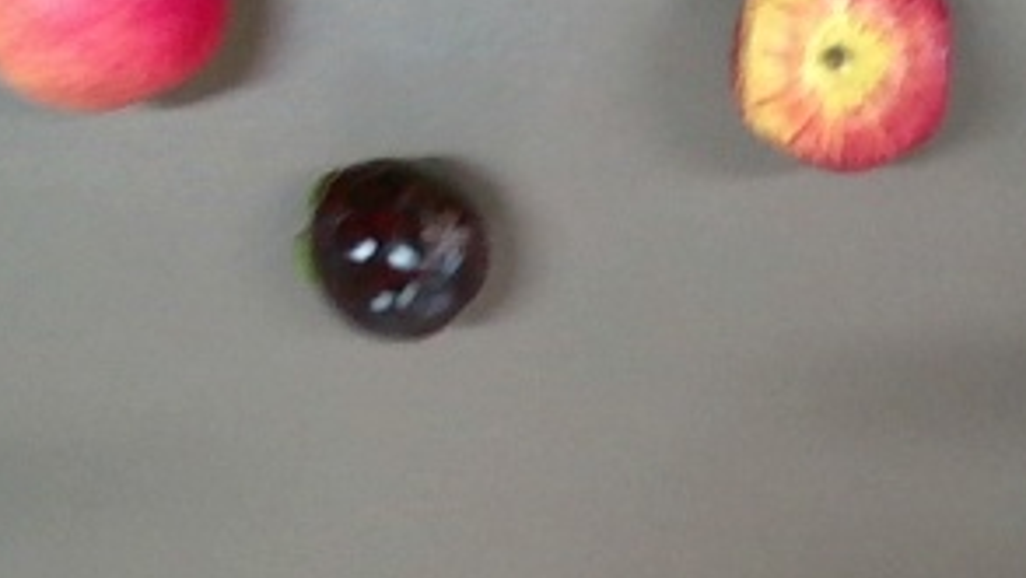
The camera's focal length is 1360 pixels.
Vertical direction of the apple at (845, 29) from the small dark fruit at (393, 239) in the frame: up
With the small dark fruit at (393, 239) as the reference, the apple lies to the right in the picture.
